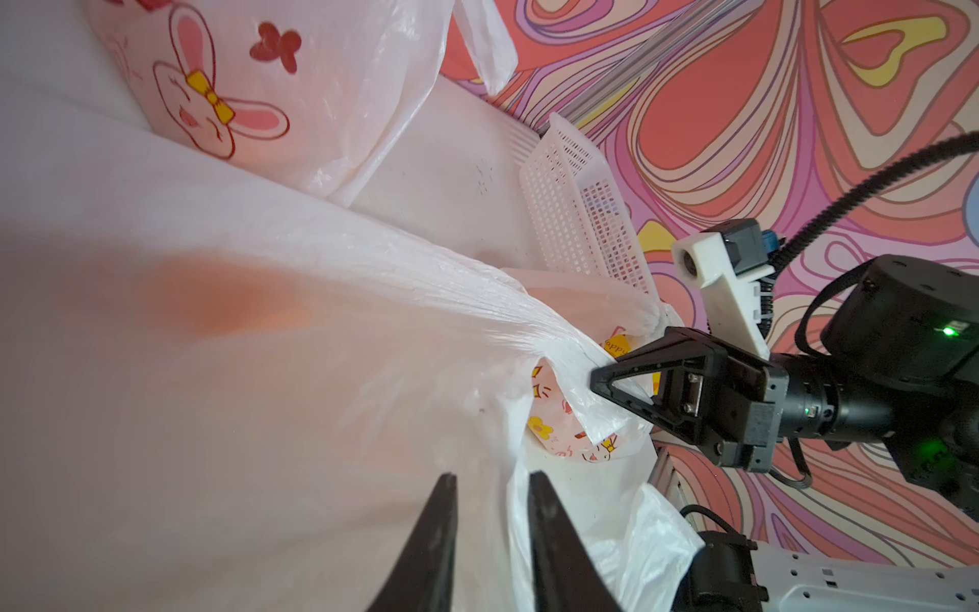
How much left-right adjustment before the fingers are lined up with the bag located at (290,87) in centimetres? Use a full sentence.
Relative to the jaws, the side-to-side position of the bag located at (290,87) is 11.9 cm left.
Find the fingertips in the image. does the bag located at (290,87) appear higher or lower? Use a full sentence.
The bag located at (290,87) is higher in the image.
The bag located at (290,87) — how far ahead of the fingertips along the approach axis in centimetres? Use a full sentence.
The axial distance from the jaws to the bag located at (290,87) is 17.1 cm.
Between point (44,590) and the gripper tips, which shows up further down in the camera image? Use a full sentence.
Point (44,590) is further down in the camera image.
